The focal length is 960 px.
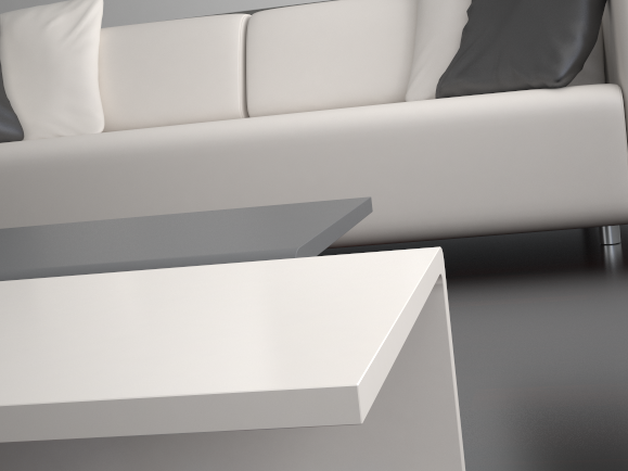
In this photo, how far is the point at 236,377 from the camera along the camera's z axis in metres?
0.40

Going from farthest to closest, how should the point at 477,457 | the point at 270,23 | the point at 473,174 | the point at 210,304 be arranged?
the point at 270,23
the point at 473,174
the point at 477,457
the point at 210,304

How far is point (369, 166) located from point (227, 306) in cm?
170

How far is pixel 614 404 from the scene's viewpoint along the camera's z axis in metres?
1.19

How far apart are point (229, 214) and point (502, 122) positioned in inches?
50.5

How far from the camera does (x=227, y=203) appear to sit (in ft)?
7.58

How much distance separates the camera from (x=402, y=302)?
1.62 ft

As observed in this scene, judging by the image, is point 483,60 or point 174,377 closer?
point 174,377

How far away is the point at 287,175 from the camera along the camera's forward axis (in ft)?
7.43

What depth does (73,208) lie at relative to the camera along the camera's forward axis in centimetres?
241

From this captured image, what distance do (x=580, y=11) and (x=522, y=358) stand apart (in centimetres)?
104

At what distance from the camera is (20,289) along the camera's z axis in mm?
678

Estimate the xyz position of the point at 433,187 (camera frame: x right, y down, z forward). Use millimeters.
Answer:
(275, -111, 2187)

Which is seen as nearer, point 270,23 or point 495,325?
point 495,325

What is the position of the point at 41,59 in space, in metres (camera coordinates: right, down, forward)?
(-0.81, -0.53, 2.93)

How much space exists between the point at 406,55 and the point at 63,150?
0.99 meters

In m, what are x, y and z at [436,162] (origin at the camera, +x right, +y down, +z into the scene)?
(0.28, -0.17, 2.18)

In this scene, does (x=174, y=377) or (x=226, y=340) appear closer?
(x=174, y=377)

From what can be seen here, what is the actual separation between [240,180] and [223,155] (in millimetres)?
71

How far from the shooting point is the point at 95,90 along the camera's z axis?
114 inches

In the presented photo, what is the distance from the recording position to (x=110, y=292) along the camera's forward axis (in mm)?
624

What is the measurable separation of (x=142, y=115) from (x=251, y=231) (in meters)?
2.18

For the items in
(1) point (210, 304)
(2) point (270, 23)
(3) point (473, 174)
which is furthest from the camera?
(2) point (270, 23)
